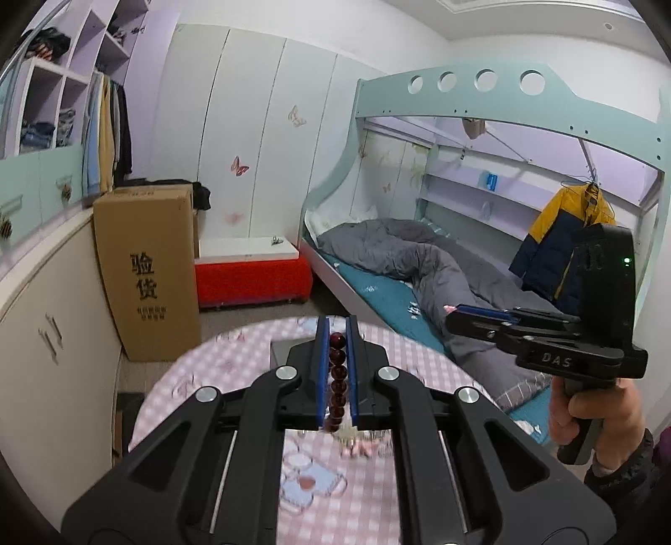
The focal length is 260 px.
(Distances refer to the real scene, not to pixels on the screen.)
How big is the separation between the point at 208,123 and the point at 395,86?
3.854ft

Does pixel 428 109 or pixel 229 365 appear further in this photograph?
pixel 428 109

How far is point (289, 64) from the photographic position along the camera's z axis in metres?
1.36

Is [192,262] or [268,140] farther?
[268,140]

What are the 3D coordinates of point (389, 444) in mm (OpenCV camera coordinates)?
(71, 254, 282)

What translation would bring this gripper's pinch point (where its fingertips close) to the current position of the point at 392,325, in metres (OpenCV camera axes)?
(0.233, 0.247, 0.931)

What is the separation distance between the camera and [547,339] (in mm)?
116

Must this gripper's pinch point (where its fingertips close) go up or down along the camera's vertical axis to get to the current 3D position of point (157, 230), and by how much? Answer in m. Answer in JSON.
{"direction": "up", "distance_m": 0.144}

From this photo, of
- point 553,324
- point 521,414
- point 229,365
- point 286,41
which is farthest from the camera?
point 286,41

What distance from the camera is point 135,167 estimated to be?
1111 millimetres

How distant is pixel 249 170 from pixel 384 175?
1106mm

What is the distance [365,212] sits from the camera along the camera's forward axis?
2.14 metres

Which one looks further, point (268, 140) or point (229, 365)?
point (268, 140)

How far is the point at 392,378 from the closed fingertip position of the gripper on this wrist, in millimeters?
60

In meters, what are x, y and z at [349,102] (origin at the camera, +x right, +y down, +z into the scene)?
(0.092, -1.158, 1.673)

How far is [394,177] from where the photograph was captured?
2.13 metres

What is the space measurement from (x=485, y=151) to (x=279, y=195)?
1.67 meters

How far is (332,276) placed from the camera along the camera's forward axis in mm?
1512

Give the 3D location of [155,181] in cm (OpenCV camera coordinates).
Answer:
(-108.8, -46.0, 121.8)

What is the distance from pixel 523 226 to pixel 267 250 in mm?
1774

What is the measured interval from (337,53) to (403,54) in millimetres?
671

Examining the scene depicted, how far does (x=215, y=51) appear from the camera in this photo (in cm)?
109.4

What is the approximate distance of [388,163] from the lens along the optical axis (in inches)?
80.40

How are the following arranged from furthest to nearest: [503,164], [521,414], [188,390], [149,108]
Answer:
1. [503,164]
2. [149,108]
3. [521,414]
4. [188,390]

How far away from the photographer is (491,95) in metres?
0.79

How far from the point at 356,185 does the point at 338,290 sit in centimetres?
93.8

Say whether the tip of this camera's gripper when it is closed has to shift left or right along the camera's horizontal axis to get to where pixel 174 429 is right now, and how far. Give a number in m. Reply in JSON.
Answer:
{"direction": "left", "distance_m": 0.043}
